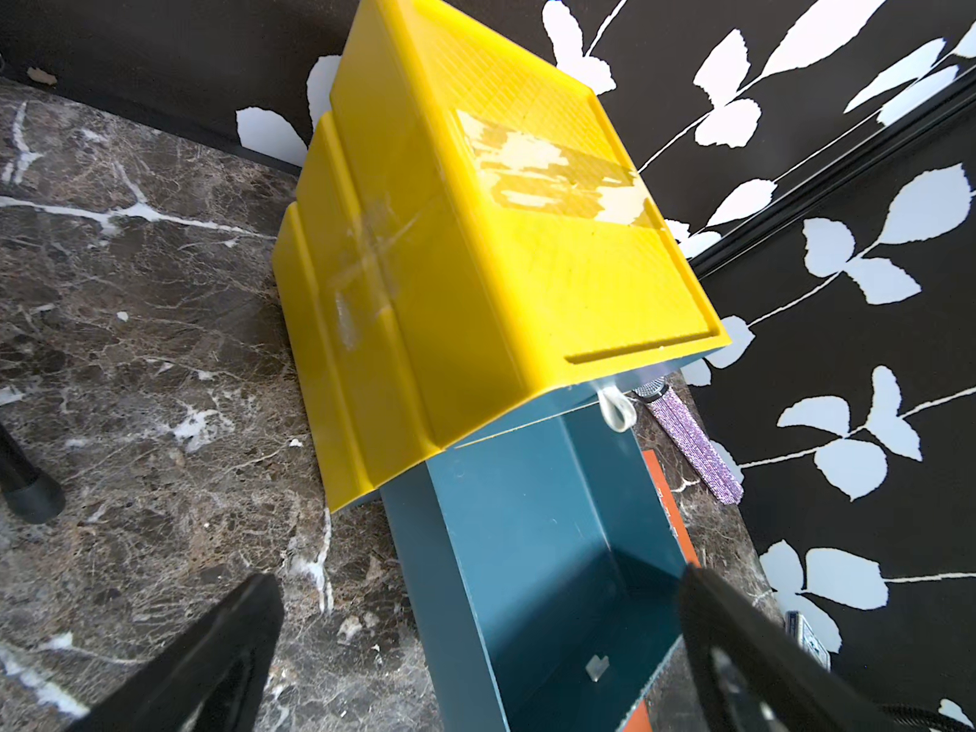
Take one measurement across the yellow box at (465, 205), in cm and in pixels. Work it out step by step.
Actual size ≈ 26.5 cm
Opposite edges: (278, 285), (619, 140)
Size in pixels = √((619 - 278)² + (285 - 140)²) = 371 px
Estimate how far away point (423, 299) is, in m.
0.180
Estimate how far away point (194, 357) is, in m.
0.286
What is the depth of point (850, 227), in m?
0.614
